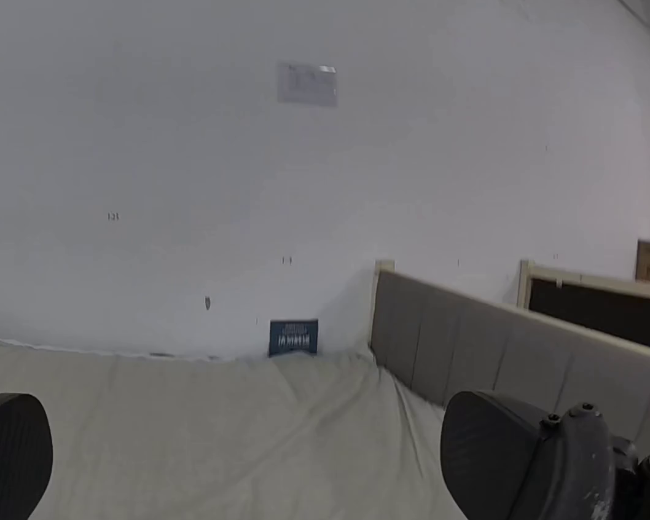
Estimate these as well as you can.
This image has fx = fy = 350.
What depth would a depth sensor at the camera report for the point at (11, 211)?
1) 43 cm
2) 88 cm
2
Estimate how far from the lens the point at (456, 195) is.
1) 141 cm
2) 65 cm
3) 30 cm
1
Report the depth value at the point at (255, 44).
1) 109 cm
2) 74 cm
1
quick q: the point at (388, 146) farther from cam than the point at (204, 375)?
1) Yes
2) No
1
Estimate depth: the point at (331, 24).
1) 197 cm
2) 117 cm
3) 330 cm
2
How far is the point at (255, 44) from the point at (331, 24)?
1) 55 cm
2) 33 cm
2
